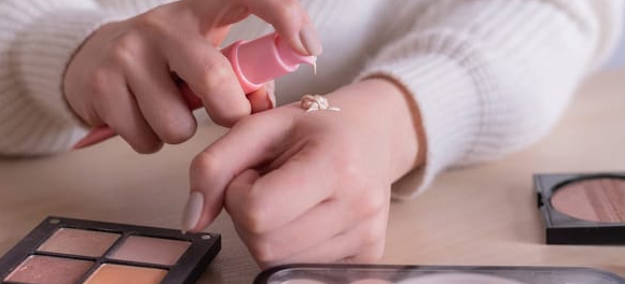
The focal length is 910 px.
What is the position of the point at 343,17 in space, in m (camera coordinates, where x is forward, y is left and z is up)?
(0.66, -0.02, 0.09)

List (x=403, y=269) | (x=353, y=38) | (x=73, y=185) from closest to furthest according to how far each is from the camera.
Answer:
(x=403, y=269) → (x=73, y=185) → (x=353, y=38)

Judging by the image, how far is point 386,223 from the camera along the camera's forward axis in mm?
457

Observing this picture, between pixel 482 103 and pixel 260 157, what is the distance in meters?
0.21

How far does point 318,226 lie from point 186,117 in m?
0.10

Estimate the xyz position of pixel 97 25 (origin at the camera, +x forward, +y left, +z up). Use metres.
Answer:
(0.54, 0.13, 0.07)

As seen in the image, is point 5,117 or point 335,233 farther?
point 5,117

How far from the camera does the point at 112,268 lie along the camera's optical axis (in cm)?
42

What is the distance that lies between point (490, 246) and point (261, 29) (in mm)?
161

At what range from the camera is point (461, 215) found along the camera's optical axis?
1.67 feet

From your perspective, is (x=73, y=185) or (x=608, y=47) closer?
(x=73, y=185)

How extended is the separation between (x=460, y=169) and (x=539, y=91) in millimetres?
84

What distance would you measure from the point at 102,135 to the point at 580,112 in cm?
37

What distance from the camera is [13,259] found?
429 millimetres

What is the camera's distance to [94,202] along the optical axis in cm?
53

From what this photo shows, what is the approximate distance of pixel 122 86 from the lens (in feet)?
1.57

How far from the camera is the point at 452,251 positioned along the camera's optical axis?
464 millimetres

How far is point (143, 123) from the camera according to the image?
1.60ft

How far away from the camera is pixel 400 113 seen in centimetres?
53

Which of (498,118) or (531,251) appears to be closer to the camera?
(531,251)

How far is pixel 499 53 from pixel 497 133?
0.05 metres

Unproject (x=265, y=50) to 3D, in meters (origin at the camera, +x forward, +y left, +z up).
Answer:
(0.43, 0.02, 0.04)

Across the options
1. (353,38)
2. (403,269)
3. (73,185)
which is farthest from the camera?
(353,38)
